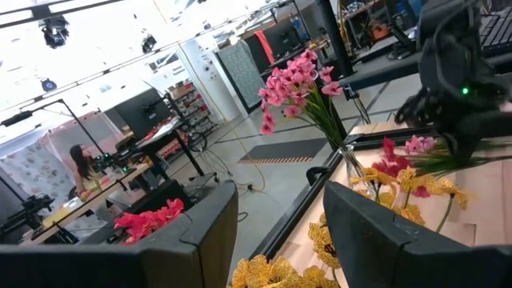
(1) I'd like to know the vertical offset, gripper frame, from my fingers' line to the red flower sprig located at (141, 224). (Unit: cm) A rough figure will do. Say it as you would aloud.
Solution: Fourteen centimetres down
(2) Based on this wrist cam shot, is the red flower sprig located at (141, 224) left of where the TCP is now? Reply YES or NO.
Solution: YES
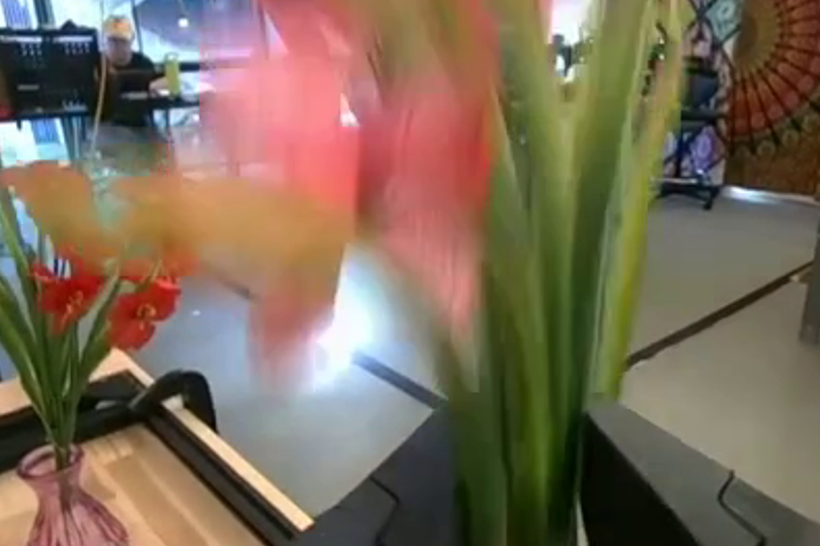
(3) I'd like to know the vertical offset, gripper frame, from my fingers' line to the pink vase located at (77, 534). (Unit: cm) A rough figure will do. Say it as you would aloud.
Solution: Twenty-three centimetres down
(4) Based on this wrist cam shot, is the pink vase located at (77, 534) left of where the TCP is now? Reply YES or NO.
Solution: YES
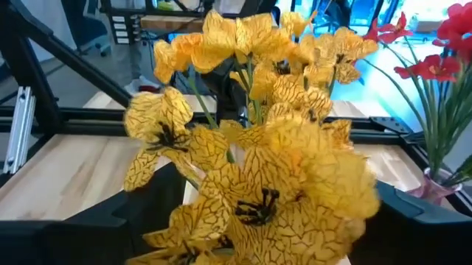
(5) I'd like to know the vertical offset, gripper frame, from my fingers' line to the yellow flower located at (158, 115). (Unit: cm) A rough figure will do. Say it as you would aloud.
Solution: Three centimetres up
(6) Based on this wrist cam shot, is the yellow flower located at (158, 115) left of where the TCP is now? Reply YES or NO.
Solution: YES
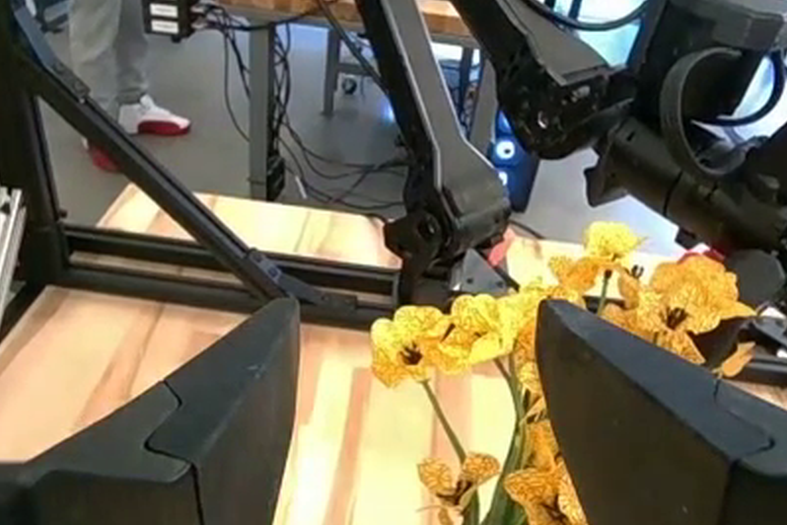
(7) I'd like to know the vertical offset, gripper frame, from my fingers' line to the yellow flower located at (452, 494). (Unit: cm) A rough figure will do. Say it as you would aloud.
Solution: Ten centimetres down
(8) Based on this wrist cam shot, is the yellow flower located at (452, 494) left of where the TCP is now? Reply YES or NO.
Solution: NO
